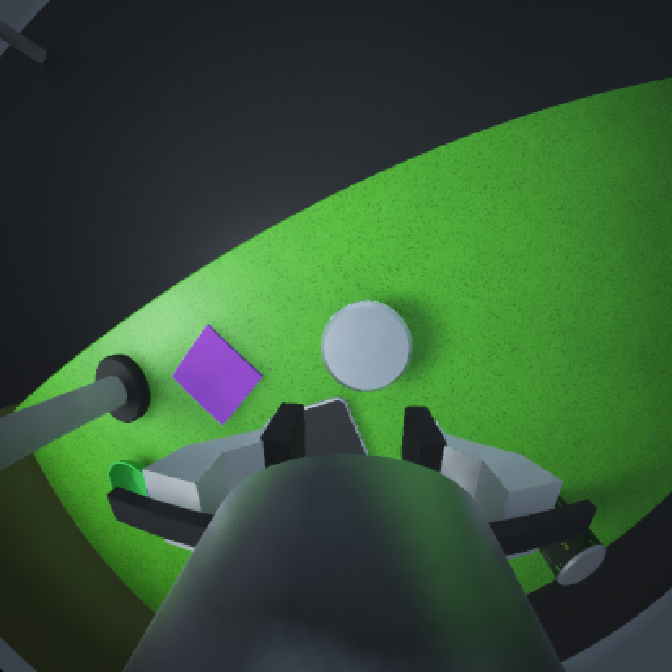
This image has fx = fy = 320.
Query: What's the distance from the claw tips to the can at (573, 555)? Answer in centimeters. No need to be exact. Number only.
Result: 33
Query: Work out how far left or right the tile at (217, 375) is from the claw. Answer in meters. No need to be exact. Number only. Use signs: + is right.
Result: -0.15
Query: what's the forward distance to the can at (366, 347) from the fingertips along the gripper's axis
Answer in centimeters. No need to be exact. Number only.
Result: 16
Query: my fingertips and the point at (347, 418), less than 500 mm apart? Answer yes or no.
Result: yes
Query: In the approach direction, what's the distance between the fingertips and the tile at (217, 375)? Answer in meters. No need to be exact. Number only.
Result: 0.20
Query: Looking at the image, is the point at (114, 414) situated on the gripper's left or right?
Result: left
